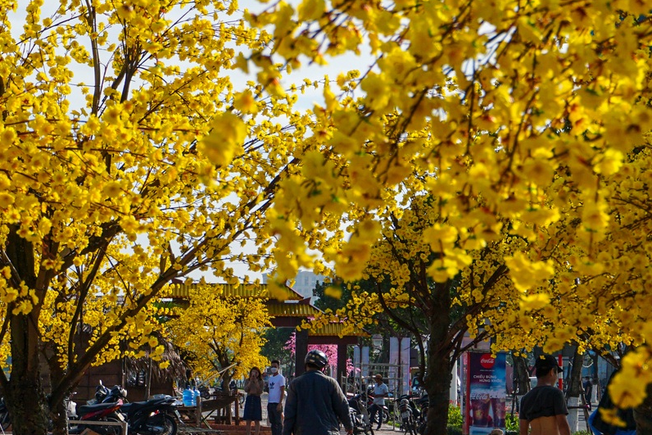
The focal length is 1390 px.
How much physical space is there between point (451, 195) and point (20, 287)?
4.11 m

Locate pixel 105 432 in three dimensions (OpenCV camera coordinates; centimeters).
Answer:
(-437, 426, 2768)

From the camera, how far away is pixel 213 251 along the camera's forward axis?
783 centimetres

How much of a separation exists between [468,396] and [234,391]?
13926 mm

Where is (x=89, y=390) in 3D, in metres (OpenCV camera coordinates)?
(-6.58, 4.83, 39.02)

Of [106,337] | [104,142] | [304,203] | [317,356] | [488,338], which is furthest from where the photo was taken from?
[317,356]

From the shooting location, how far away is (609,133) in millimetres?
2554

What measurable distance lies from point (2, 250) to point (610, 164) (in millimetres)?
5363

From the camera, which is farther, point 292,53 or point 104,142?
point 104,142

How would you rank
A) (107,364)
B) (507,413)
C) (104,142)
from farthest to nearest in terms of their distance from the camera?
(107,364), (507,413), (104,142)

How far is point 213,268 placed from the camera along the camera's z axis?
802cm

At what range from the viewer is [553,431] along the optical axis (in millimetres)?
12177

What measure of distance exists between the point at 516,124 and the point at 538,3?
0.28 m

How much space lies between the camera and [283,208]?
2.77 m

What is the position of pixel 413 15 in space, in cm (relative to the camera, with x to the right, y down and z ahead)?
(17, -39, 275)

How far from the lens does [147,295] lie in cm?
757

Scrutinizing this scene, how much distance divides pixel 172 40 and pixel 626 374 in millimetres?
6303

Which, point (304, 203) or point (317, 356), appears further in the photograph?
point (317, 356)

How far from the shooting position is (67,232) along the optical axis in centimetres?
662

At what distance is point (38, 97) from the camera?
6.30m

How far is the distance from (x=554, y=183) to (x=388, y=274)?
8007mm

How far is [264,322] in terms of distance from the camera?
17.4 meters

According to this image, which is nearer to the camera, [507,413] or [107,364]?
[507,413]
